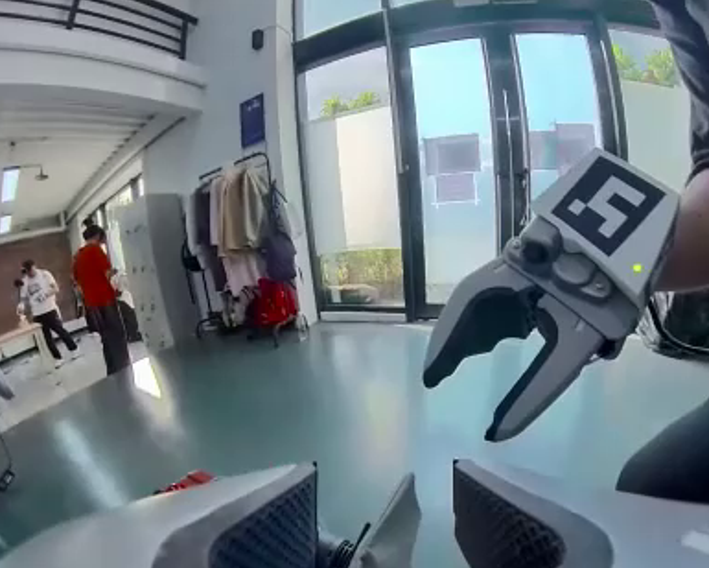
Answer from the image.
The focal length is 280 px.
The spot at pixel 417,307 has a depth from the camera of 1.9 m.
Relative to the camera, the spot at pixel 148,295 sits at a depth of 2.3 m.
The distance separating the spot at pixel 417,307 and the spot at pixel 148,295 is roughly 2.4 m.
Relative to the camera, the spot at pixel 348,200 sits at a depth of 2.0 m.
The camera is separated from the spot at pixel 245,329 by 2.1 m.
